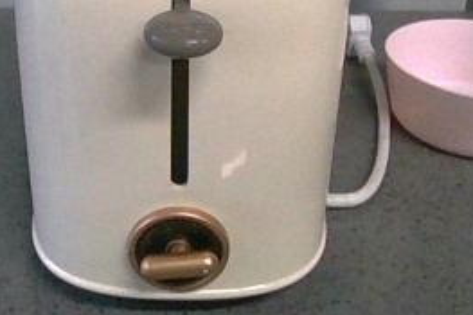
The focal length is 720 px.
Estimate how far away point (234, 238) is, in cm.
27.9
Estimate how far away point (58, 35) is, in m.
0.247
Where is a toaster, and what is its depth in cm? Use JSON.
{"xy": [180, 24], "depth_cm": 22.1}
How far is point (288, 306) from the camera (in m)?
0.310
